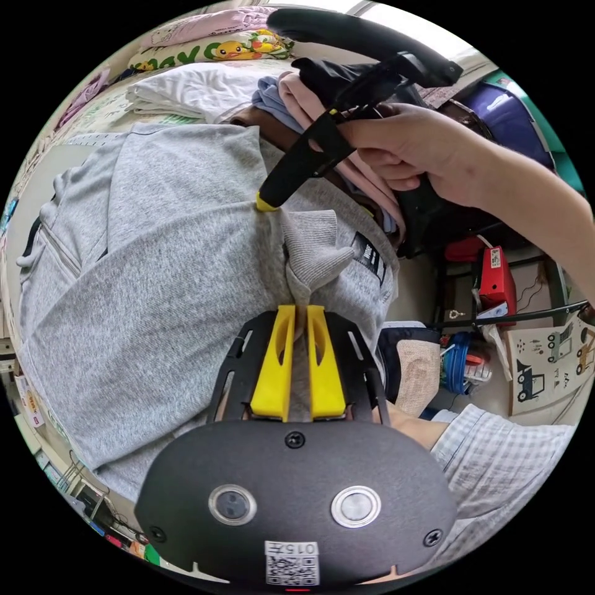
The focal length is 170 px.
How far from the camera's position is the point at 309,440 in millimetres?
45

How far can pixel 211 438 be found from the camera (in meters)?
0.043

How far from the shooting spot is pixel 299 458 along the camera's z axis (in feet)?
0.132

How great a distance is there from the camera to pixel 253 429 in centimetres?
4.7

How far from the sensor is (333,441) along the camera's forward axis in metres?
0.044

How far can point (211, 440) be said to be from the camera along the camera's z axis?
4.2cm

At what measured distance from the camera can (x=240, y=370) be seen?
0.242 feet

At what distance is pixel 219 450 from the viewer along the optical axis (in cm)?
4.0
